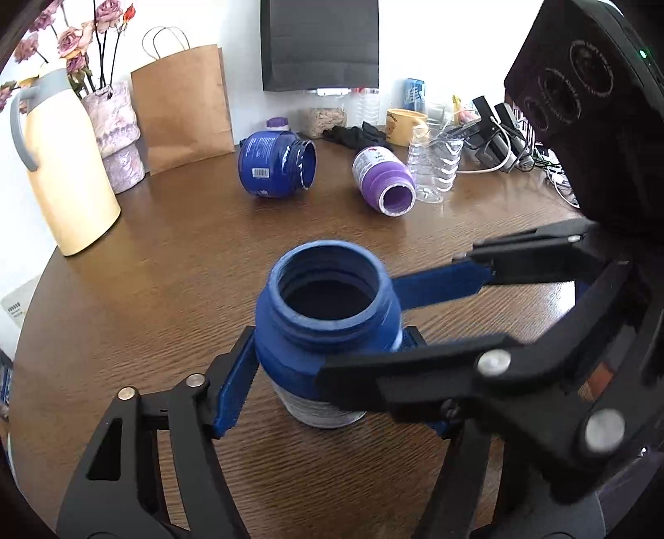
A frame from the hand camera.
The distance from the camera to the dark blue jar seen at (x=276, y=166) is 26.7 cm.
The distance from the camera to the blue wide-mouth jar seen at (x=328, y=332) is 7.1 cm.
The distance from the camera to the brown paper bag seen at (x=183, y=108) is 39.4 cm.
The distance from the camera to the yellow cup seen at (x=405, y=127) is 47.7 cm.
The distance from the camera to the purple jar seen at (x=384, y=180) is 25.3 cm.
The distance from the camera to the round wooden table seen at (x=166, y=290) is 20.6 cm.
